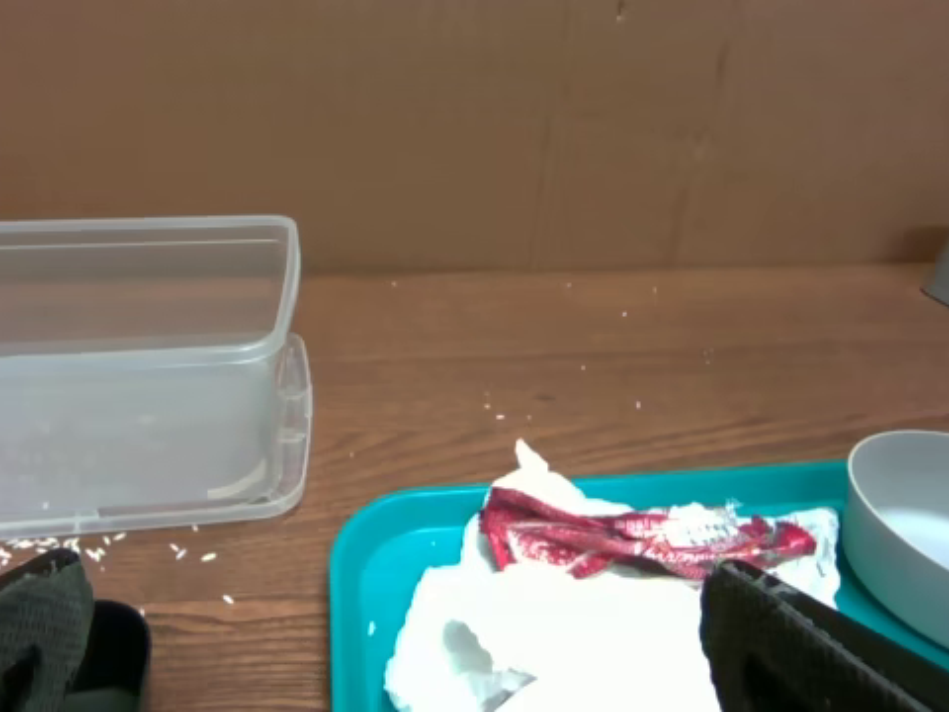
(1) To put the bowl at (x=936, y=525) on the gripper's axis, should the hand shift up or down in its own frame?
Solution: down
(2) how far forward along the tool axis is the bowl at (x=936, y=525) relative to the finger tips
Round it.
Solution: 19 centimeters
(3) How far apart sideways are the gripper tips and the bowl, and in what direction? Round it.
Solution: right 28 centimeters
